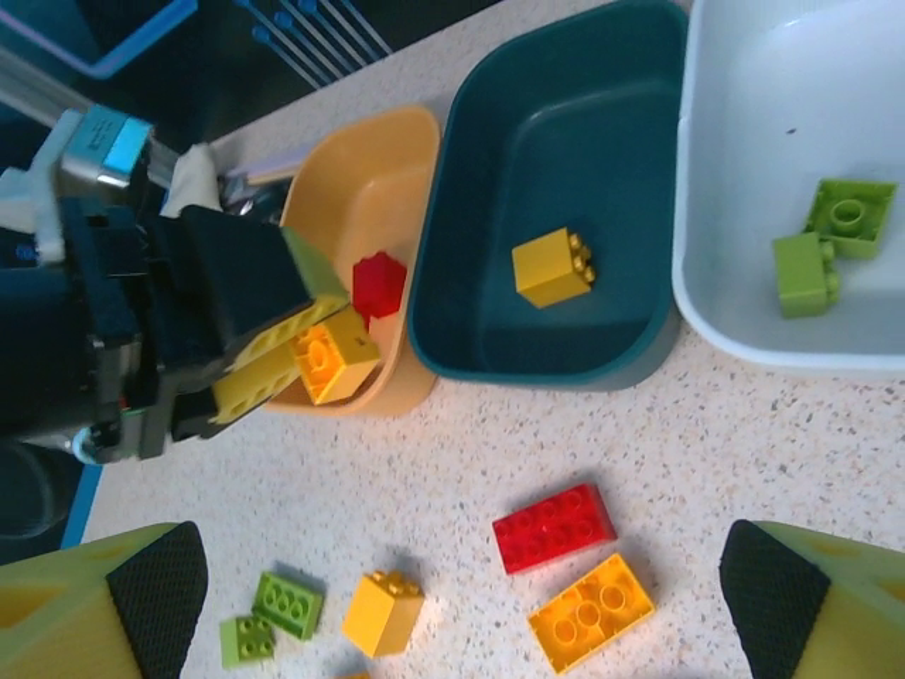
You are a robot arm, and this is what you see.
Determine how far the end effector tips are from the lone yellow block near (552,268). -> 0.269 metres
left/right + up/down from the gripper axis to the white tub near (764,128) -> right: 0.179 metres and up: 0.044 metres
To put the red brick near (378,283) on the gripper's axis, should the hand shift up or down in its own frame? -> down
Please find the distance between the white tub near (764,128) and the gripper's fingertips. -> 0.333 metres
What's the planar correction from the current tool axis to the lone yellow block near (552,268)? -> right: 0.058 metres and down: 0.037 metres
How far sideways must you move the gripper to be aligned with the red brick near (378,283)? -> left: 0.062 metres
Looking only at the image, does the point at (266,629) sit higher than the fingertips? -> no
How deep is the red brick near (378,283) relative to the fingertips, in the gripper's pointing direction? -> 0.336 metres
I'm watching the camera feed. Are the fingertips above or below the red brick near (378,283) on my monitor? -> below
